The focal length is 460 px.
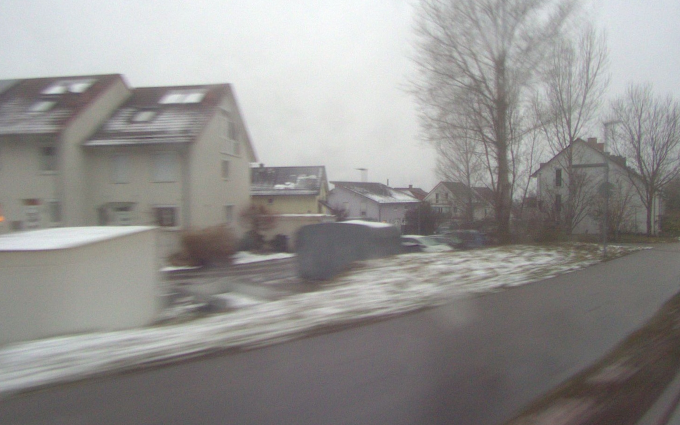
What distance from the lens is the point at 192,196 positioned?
24913 mm

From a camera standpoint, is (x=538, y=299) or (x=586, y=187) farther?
(x=586, y=187)

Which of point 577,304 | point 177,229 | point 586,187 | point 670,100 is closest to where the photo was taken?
point 577,304

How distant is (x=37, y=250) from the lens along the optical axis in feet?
23.2

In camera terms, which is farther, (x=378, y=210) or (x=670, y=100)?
(x=378, y=210)

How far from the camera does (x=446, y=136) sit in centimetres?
2425

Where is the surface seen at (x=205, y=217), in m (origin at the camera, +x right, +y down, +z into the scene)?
(-7.79, 0.31, 26.52)

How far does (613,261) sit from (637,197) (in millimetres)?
39950

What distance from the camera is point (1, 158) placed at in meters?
23.7

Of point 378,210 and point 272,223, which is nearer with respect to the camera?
point 272,223

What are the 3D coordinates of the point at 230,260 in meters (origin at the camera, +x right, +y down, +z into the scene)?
(-5.97, 2.53, 24.92)

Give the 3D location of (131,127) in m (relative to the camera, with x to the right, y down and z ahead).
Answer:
(-11.85, -4.66, 25.89)

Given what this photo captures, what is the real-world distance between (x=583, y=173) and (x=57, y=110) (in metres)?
48.7

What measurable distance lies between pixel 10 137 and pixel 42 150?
1771 mm

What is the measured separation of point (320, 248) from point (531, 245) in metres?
8.84

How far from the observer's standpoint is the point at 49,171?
23.7 metres

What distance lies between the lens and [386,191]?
71.7 metres

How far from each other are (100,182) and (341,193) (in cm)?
4419

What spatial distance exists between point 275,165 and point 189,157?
99.7 ft

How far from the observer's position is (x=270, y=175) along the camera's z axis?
53572 millimetres

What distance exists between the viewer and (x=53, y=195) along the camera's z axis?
23.5 meters

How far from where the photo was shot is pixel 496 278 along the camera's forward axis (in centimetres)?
1035

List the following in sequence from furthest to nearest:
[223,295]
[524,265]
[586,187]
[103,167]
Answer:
[586,187]
[103,167]
[524,265]
[223,295]
